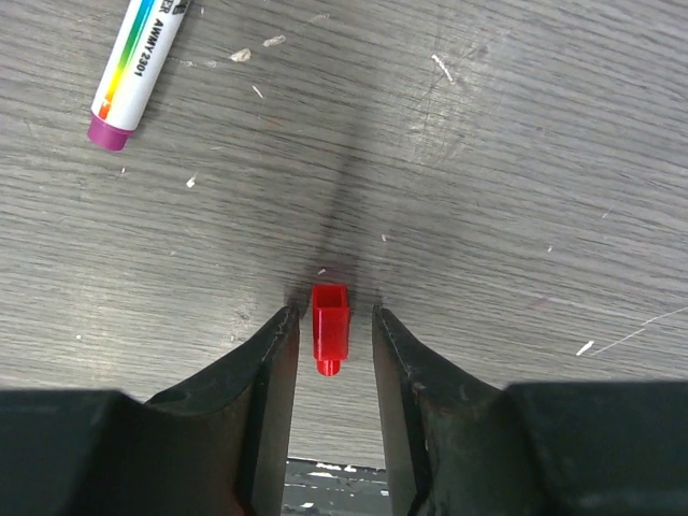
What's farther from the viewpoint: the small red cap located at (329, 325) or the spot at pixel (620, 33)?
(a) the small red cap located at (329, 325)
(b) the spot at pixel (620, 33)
a
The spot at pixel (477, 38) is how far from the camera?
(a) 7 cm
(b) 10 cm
b
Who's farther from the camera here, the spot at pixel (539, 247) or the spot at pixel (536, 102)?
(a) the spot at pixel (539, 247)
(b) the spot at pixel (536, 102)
a
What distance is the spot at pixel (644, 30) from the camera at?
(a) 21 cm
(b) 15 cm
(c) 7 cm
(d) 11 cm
d
